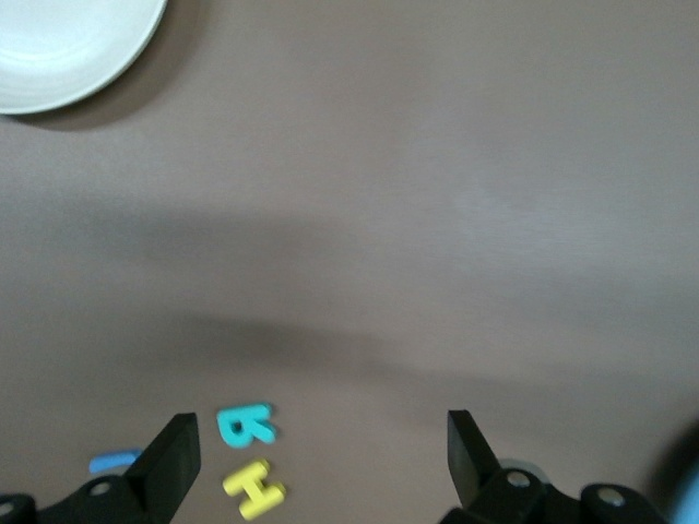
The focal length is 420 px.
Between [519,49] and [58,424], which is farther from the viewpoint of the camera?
[58,424]

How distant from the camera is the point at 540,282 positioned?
277 millimetres

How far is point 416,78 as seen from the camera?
0.870 feet

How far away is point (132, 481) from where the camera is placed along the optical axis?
0.366 ft

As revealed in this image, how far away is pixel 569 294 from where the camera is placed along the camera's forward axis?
278mm

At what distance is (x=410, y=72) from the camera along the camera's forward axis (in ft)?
0.869

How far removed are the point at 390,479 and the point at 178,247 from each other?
0.694ft

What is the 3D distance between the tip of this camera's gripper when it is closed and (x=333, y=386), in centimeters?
12.1

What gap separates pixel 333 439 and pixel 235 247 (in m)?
0.145

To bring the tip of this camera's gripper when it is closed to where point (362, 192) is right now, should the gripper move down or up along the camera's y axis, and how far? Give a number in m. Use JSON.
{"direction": "up", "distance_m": 0.105}

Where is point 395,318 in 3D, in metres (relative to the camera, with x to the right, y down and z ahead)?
(0.029, 0.036, 0.278)

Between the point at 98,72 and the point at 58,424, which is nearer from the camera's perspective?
the point at 98,72

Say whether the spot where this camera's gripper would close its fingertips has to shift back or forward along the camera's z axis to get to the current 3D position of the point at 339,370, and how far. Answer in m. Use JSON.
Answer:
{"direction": "forward", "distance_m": 0.118}

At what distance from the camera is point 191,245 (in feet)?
0.899

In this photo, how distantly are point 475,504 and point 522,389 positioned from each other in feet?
0.692

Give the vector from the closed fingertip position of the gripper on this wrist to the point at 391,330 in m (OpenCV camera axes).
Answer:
(0.037, -0.016, 0.115)

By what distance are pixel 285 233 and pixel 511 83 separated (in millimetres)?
172

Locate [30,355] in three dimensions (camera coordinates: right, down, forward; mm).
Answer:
(-215, 61, 280)

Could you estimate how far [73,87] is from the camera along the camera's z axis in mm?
249

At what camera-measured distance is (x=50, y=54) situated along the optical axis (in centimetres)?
25.6

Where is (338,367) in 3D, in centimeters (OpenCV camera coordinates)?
(-0.9, 6.9, 28.1)

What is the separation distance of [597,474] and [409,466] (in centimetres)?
13.0

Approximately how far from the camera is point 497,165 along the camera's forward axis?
10.64 inches

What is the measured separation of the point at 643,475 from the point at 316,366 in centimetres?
23.7
